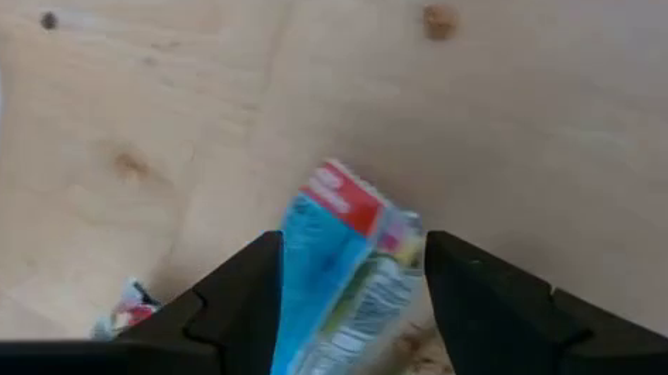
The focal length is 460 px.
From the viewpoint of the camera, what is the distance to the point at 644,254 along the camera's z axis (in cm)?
11.5

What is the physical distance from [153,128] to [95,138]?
0.022 meters

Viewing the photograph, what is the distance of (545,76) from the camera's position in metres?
0.107

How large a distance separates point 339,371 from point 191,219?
2.48 inches

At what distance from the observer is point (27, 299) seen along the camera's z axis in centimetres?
16.8

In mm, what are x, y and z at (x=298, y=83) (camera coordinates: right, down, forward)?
(-9, -27, 120)

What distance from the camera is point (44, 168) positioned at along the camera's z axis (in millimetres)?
147

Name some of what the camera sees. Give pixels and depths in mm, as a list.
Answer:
- blue-and-red granola bar (342, 267): 116 mm

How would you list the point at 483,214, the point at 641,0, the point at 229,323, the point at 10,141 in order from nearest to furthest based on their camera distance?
1. the point at 229,323
2. the point at 641,0
3. the point at 483,214
4. the point at 10,141

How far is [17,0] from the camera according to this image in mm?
131

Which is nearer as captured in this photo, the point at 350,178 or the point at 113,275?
the point at 350,178

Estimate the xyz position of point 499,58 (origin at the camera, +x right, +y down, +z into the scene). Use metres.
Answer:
(0.038, -0.030, 0.108)

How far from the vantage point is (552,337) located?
0.206ft

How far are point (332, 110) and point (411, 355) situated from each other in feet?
0.244

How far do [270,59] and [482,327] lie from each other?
0.082 m

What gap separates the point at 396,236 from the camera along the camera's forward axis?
11.8cm

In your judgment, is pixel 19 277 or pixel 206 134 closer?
pixel 206 134

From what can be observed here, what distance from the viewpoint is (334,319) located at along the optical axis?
12.1 cm
